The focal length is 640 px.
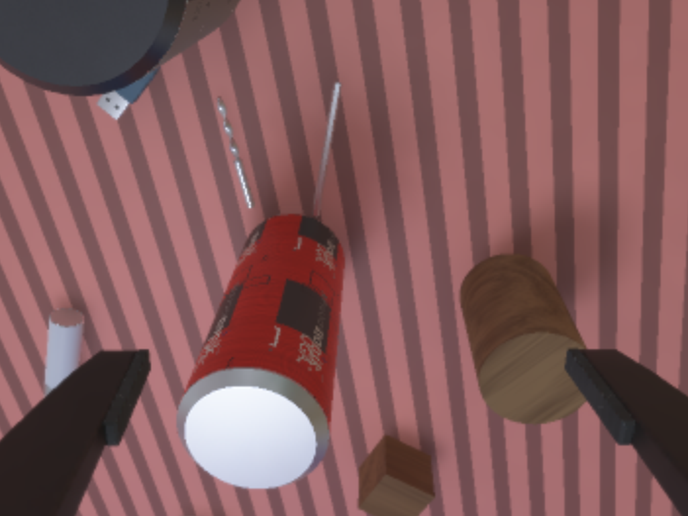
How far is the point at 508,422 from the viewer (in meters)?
0.38

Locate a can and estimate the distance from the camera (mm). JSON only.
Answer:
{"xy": [269, 360], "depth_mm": 215}

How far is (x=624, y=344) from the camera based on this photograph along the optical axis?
0.35m

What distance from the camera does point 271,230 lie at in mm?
306

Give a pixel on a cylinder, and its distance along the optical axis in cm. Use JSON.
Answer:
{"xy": [520, 340], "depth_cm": 27.1}

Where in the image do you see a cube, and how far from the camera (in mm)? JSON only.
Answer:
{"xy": [394, 481], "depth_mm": 364}

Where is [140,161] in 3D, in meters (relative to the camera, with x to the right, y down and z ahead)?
(-0.103, -0.049, 0.316)

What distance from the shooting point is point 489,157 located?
30.8 cm

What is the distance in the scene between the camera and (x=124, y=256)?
1.120 feet

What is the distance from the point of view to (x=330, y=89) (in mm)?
296

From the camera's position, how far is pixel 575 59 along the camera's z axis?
0.29 meters

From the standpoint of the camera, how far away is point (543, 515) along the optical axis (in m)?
0.41

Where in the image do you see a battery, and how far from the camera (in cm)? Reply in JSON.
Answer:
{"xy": [63, 346], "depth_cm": 34.9}
